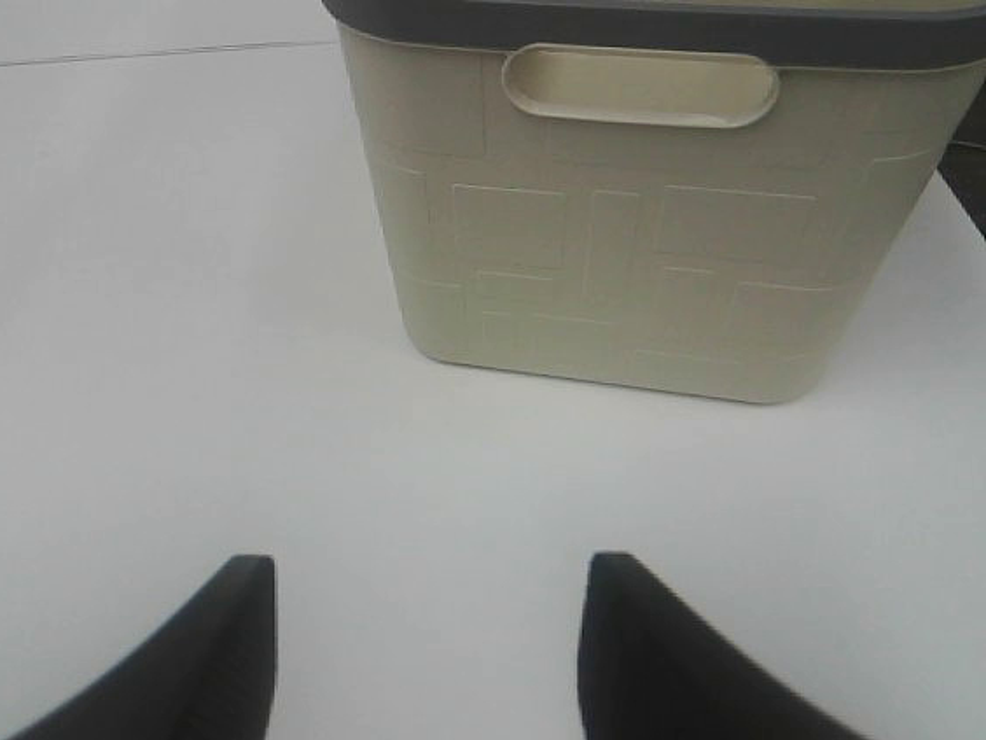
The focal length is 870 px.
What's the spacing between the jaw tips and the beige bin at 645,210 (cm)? 26.9 cm, roughly.
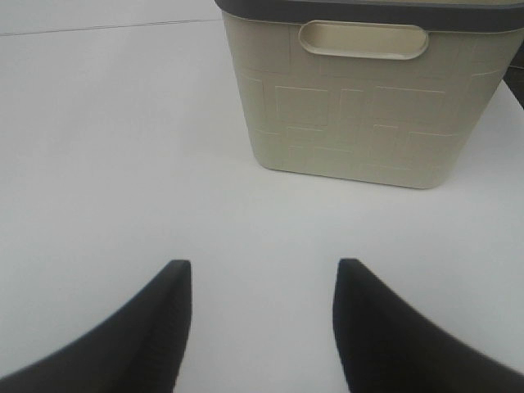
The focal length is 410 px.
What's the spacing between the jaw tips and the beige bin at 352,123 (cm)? 28.8 cm, roughly.
